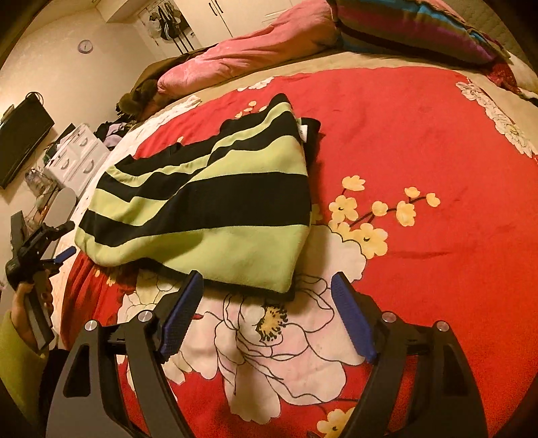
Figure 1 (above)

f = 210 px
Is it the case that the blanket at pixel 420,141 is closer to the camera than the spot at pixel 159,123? Yes.
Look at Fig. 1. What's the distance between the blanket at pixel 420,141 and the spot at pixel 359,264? 16.6 cm.
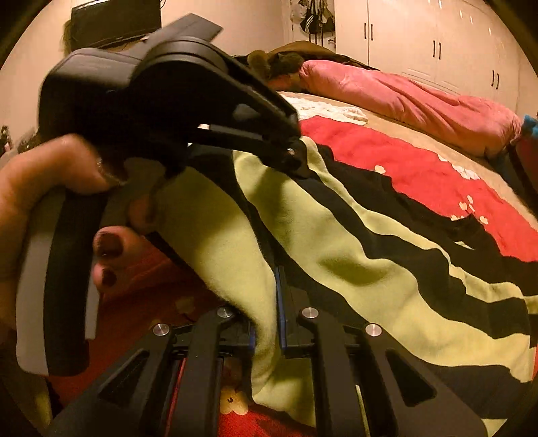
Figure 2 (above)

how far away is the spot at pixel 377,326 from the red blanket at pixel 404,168 29.3 cm.
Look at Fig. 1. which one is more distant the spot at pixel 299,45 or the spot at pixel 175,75 The spot at pixel 175,75.
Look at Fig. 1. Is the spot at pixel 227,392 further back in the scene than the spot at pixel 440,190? No.
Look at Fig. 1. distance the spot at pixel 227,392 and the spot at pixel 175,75 112.6 cm.
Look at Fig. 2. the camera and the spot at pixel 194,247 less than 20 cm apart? Yes.
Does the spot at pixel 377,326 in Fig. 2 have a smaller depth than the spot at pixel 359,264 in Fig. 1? Yes.
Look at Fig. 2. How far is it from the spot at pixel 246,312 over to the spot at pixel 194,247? 3.5 cm.
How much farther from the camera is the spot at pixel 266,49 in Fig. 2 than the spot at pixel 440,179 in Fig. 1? 196.9 cm.
